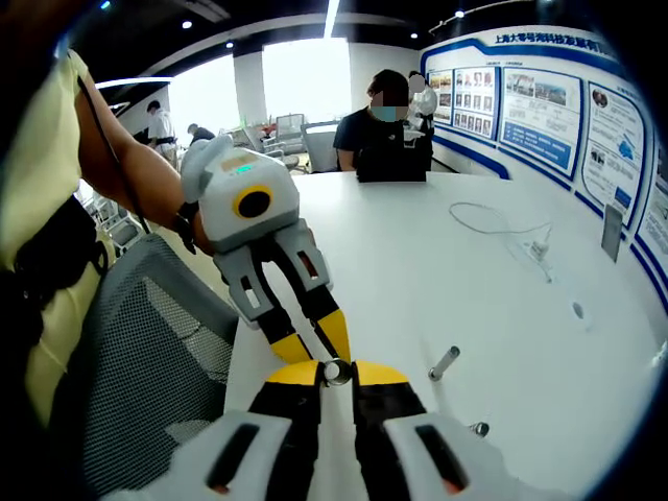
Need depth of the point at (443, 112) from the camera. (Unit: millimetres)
2977 millimetres

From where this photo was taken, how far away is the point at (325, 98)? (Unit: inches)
135.4 inches

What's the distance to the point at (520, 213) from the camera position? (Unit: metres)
0.503 metres

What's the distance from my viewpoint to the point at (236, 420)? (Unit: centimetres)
4.8 centimetres

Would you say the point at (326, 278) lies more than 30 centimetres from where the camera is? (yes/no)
no

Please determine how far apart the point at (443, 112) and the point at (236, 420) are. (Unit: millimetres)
4397 millimetres

